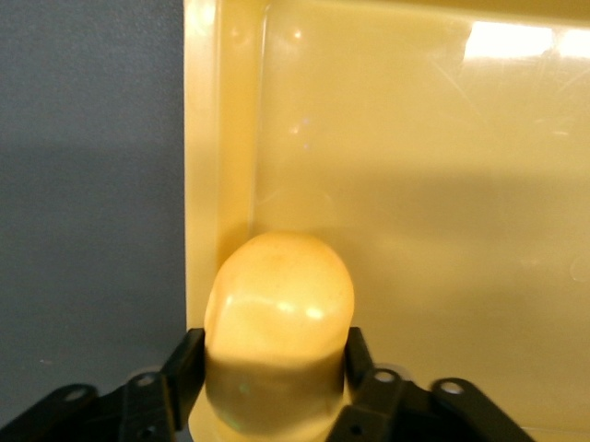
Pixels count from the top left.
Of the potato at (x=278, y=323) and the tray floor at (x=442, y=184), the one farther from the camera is the tray floor.
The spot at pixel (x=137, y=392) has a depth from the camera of 107 millimeters.
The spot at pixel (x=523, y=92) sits 158 millimeters from the camera.
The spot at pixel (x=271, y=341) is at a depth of 127 millimeters.
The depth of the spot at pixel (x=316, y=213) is 176 millimeters.
